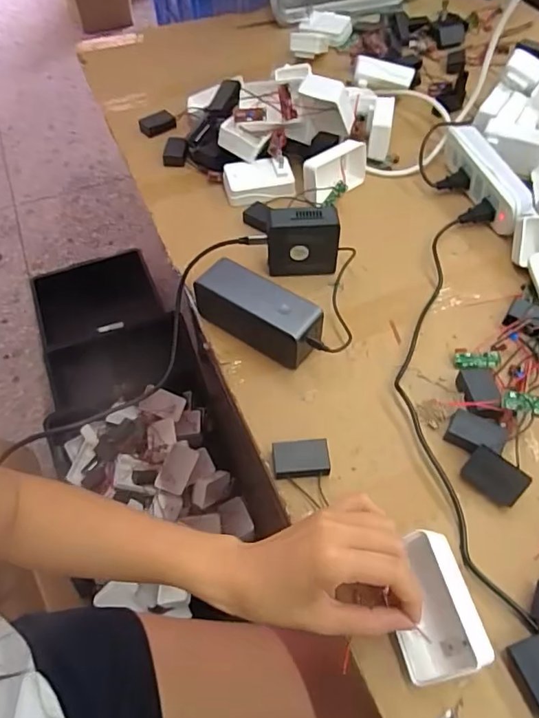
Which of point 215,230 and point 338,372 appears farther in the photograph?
point 215,230

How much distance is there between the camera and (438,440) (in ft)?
1.484

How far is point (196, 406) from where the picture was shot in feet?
3.613

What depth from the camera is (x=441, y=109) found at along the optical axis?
0.726 meters

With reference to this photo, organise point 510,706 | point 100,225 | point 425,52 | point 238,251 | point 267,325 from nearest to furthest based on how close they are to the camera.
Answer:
point 510,706
point 267,325
point 238,251
point 425,52
point 100,225

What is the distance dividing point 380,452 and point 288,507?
0.097 metres

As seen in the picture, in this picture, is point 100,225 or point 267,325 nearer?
point 267,325

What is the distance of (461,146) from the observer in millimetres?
619

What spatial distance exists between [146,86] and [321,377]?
2.091 ft

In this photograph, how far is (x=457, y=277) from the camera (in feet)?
1.866

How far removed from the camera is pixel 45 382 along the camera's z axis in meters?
1.365

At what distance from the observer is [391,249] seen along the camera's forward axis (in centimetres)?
59.1

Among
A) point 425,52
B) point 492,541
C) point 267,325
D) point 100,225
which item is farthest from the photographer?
point 100,225

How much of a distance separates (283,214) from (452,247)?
0.212 metres

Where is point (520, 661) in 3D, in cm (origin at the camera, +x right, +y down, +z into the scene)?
(17.1, 20.6, 33.7)

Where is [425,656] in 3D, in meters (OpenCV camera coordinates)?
(0.108, 0.205, 0.340)

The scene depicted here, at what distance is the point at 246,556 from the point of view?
34.8 cm

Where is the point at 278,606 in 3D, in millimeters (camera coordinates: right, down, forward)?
(6, 165, 332)

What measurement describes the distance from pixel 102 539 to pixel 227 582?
0.100m

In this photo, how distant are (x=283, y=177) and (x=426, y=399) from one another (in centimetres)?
33.7

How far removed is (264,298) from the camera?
48.3 centimetres

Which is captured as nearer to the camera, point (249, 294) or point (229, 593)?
point (229, 593)

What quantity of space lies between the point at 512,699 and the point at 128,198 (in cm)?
180.5
